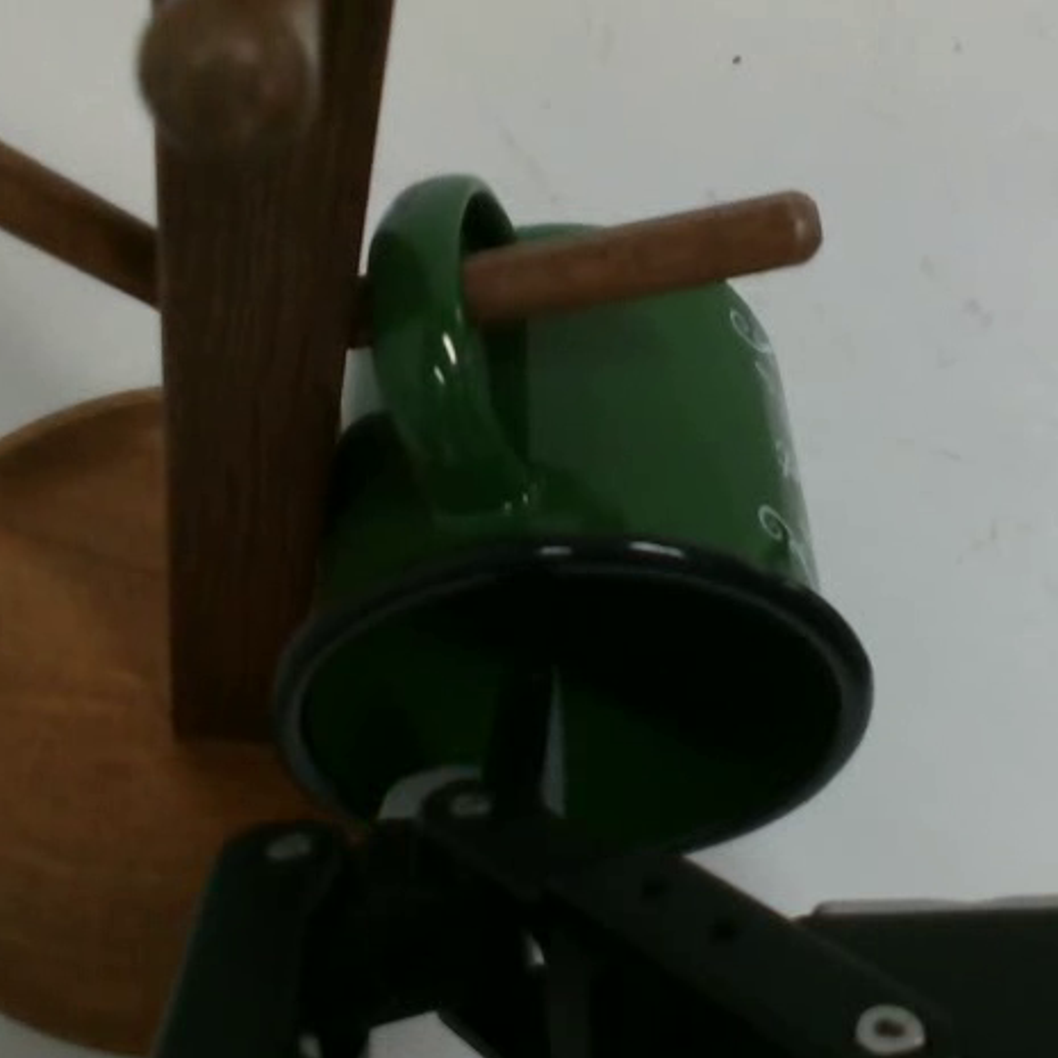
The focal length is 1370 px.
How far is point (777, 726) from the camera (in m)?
0.221
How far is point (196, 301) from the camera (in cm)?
17.3
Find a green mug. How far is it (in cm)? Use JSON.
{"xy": [565, 506], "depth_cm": 18.1}
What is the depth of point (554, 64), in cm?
42.6
